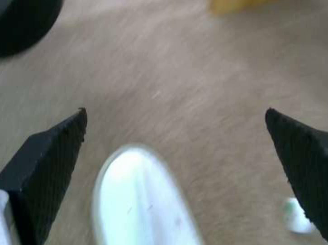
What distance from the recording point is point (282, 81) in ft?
1.36

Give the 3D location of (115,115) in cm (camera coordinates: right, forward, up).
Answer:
(-7.2, 32.2, 0.8)

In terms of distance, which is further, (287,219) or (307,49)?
(307,49)

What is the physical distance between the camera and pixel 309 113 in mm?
383

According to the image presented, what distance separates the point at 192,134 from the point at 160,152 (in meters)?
0.06

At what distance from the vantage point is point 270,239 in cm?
26.3

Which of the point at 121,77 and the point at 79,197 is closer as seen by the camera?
the point at 79,197

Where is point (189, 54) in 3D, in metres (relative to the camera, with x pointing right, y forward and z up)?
(0.048, 0.416, 0.097)

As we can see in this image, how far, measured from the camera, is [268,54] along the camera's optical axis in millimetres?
452

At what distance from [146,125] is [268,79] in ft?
0.80

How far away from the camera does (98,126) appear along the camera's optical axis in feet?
1.01

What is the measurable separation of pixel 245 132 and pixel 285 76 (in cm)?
15.8

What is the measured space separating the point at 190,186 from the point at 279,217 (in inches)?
4.50

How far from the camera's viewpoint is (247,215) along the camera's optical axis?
273 millimetres

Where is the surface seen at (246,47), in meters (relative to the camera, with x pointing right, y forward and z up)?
(0.170, 0.454, 0.117)

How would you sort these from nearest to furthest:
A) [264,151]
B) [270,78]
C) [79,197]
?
[79,197] → [264,151] → [270,78]

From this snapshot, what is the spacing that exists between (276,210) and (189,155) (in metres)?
0.12

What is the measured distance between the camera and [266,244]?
0.26 m

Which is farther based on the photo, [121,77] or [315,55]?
[315,55]

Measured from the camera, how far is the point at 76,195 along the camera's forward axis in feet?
0.84

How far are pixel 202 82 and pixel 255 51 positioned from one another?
0.15 meters

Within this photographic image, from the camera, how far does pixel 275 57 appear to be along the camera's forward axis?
1.476 ft

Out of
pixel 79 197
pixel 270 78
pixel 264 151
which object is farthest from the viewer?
pixel 270 78
